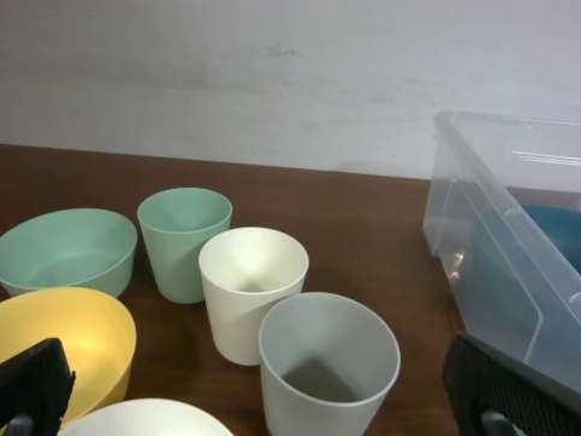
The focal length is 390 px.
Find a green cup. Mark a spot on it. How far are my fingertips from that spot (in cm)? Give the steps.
Where the fingertips would meet: at (258, 358), depth: about 9.5 cm
Green cup: at (183, 216), depth: about 37.2 cm
Forward = object depth - fingertip depth = 37.2 - 9.5 = 27.7 cm
Right of the fingertips: about -7.3 cm
Down from the fingertips: about -3.6 cm
Distance = sqrt(forward^2 + right^2 + down^2) = sqrt(27.7^2 + (-7.3)^2 + (-3.6)^2) = 28.9 cm
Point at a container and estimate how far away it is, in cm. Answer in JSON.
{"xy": [515, 162], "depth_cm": 44.0}
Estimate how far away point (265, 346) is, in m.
0.222
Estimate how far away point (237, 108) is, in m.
0.589
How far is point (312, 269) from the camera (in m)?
0.405
